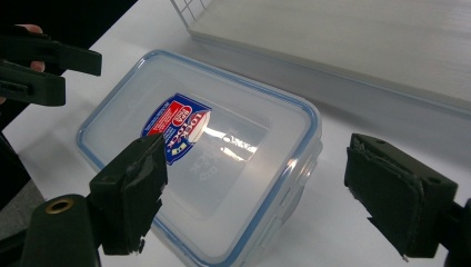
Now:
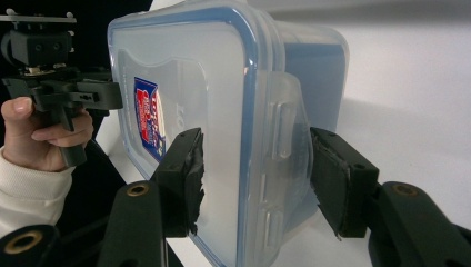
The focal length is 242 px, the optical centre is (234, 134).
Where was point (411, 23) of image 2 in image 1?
[345, 124]
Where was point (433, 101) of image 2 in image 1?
hidden
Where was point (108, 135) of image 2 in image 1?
[26, 130]
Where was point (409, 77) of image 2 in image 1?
[340, 160]
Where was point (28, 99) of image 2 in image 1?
out of view
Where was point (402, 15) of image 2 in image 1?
[341, 115]
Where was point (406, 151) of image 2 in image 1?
[331, 213]
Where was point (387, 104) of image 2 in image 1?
[323, 175]
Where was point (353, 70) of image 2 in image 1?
hidden
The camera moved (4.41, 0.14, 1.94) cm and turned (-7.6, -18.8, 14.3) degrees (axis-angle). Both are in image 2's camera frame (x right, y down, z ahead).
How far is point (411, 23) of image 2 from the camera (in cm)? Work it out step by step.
Same point in image 1: (345, 124)
Lens distortion: small
With the camera's turn undone = (345, 124) rotated by (7.6, 18.8, -14.3) degrees = (454, 38)
Parallax in x = 454 - 411 = 43 px
Pixels from centre = 454 - 234 = 220 px
Depth = (focal length * move right - pixels from centre * move ahead) / parallax = (242 * 4.41 - 220 * 1.94) / 43 = (1067.22 - 426.8) / 43 = 640.42 / 43 = 14.9 cm
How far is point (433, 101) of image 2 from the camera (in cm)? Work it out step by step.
Same point in image 1: hidden, so can't triangulate
Estimated depth ≈ 13.1 cm
